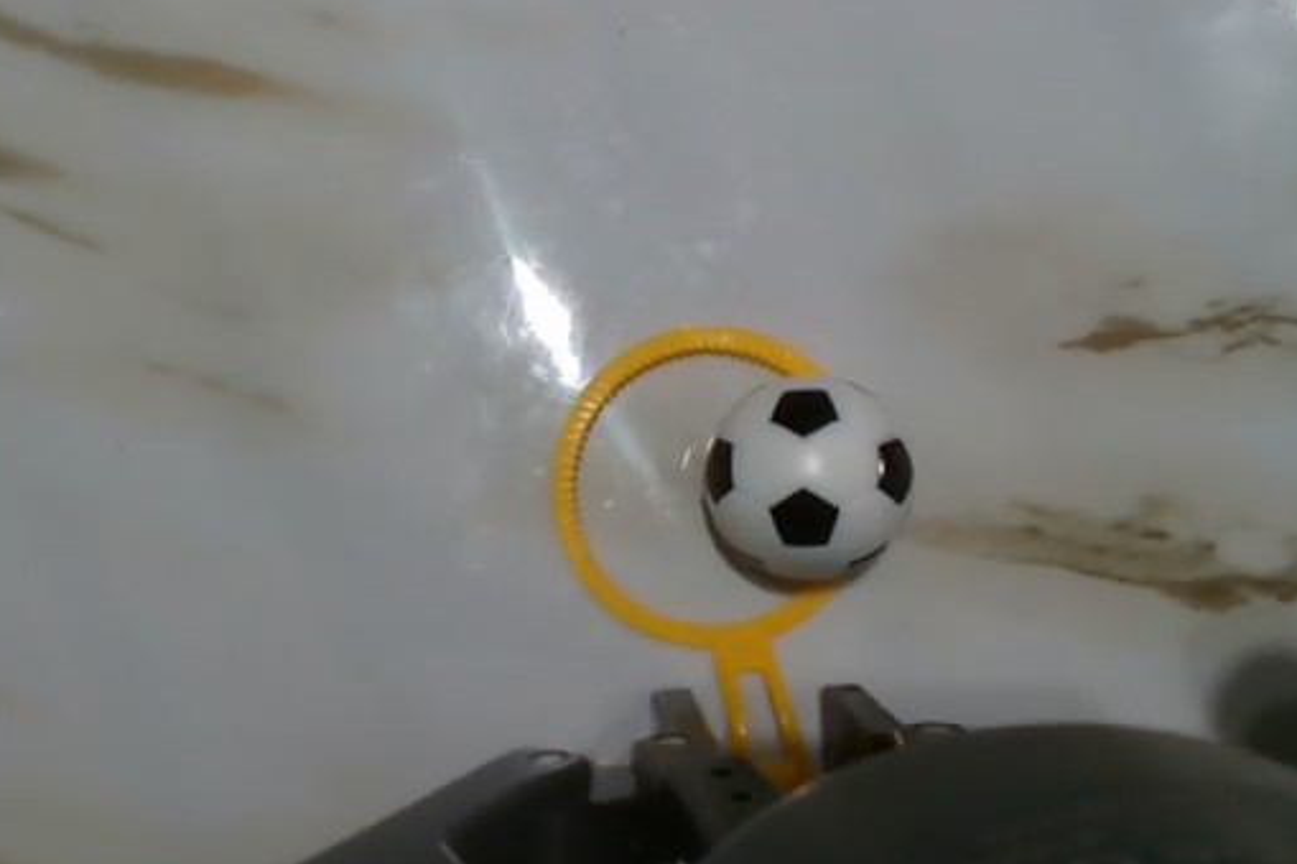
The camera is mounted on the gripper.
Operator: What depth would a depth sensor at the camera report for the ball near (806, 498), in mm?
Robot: 185
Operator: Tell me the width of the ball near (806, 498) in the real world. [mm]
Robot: 34
